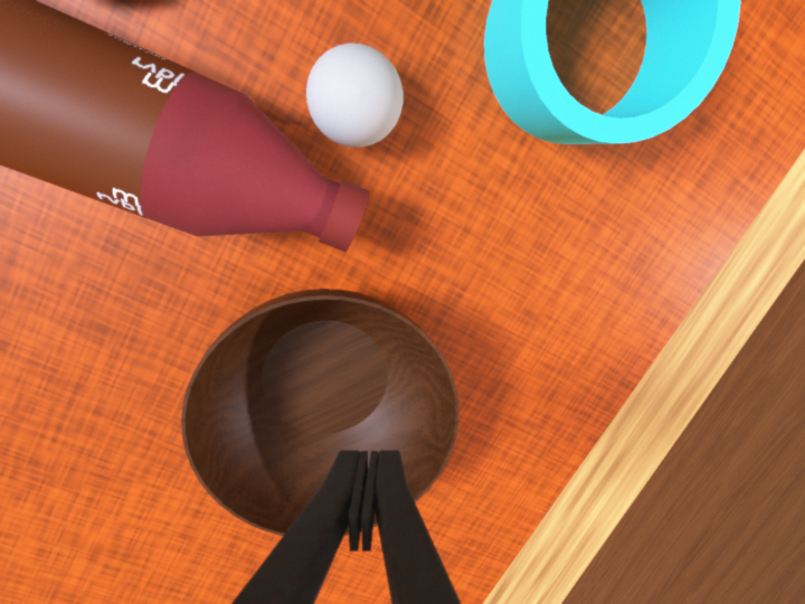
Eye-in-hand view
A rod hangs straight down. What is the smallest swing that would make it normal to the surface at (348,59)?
38 deg.
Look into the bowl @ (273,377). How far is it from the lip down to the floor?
5.0 centimetres.
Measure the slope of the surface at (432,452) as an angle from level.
80 deg.
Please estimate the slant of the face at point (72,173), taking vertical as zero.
49 deg.
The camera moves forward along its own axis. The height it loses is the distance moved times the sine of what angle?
71 deg.
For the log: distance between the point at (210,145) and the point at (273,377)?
13.2 centimetres.
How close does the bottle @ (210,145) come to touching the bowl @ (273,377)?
1.7 centimetres.
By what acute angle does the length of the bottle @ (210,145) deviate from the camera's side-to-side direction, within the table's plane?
23 deg.
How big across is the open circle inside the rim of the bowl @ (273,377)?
12.2 centimetres.
